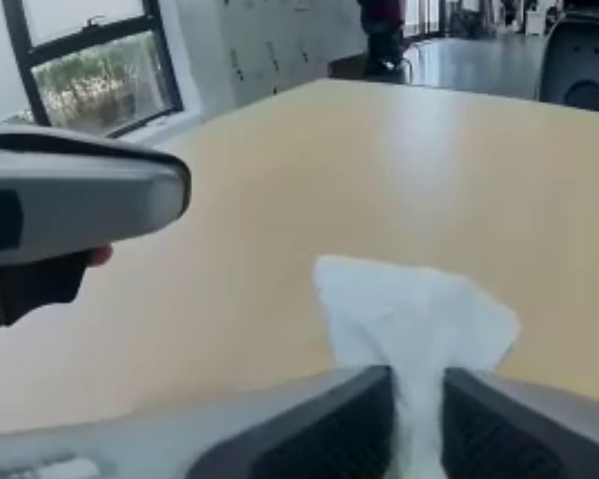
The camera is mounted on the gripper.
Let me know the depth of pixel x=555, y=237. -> about 25.2 centimetres
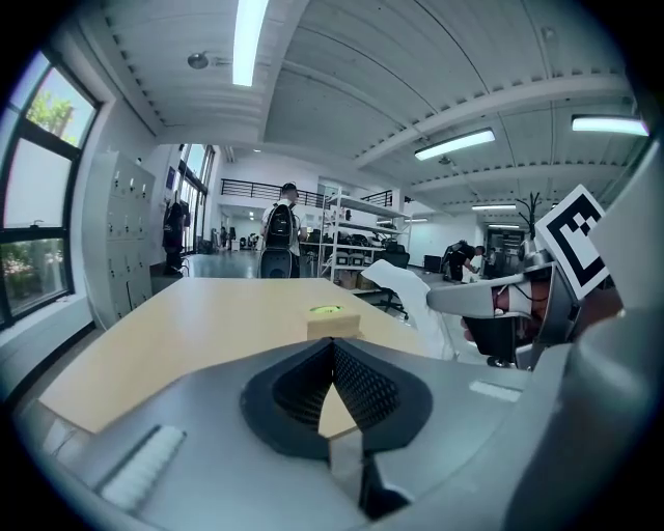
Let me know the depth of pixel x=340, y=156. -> about 277.7 centimetres
